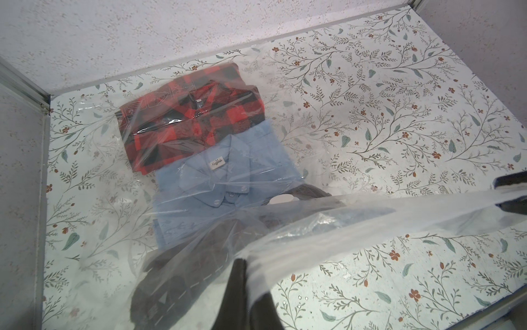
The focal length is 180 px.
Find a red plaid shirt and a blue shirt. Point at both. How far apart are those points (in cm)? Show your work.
Red plaid shirt: pixel (205, 106), depth ≈ 43.9 cm
Blue shirt: pixel (244, 171), depth ≈ 39.6 cm
Difference in the image plane ≈ 17.1 cm
Depth difference = 43.9 − 39.6 = 4.3 cm
Distance = √(difference in the image plane² + depth difference²) = √(17.1² + 4.3²) = 17.6 cm
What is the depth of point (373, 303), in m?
0.322
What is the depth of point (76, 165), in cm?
40.6
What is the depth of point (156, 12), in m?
0.411
